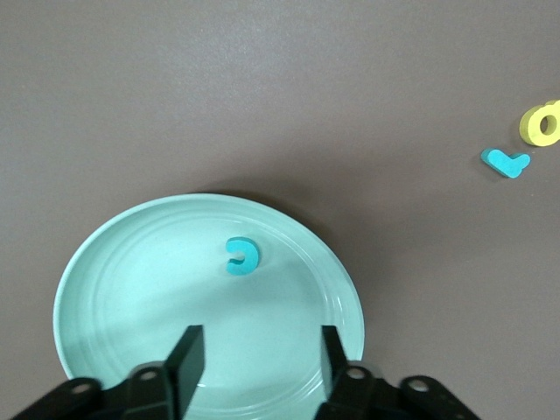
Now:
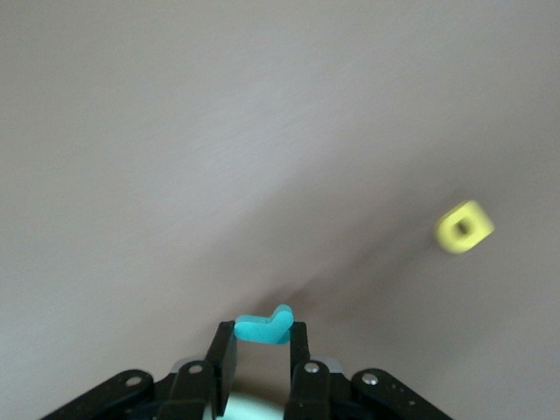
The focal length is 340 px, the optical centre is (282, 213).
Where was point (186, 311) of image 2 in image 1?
[249, 121]
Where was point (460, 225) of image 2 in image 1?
[547, 120]
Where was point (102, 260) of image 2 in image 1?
[172, 33]
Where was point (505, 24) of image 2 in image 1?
out of view
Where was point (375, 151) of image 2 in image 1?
[503, 13]
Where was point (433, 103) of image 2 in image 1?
out of view
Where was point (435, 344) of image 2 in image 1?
[470, 228]
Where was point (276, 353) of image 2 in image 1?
[324, 194]
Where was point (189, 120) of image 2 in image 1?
out of view
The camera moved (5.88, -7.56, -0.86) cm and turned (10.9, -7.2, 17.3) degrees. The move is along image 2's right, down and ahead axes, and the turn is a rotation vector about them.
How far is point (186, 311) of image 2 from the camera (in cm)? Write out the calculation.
Same point in image 1: (249, 121)
Lens distortion: small
Corrected for the turn = (249, 121) rotated by (-10.9, 7.2, -17.3) degrees = (276, 194)
Parallax in y = 194 − 311 = -117 px
Pixels from centre = 194 − 213 = -19 px
Depth = (focal length × move down − pixels from centre × move ahead) ÷ parallax = (340 × (-7.56) − (-19) × (-0.86)) ÷ (-117) = (-2570.4 − 16.34) ÷ (-117) = -2586.74 ÷ (-117) = 22.1 cm
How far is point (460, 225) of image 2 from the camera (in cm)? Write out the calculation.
Same point in image 1: (547, 120)
Lens distortion: small
Corrected for the turn = (547, 120) rotated by (-10.9, 7.2, -17.3) degrees = (571, 96)
Parallax in y = 96 − 225 = -129 px
Pixels from centre = 96 − 213 = -117 px
Depth = (focal length × move down − pixels from centre × move ahead) ÷ parallax = (340 × (-7.56) − (-117) × (-0.86)) ÷ (-129) = (-2570.4 − 100.62) ÷ (-129) = -2671.02 ÷ (-129) = 20.7 cm
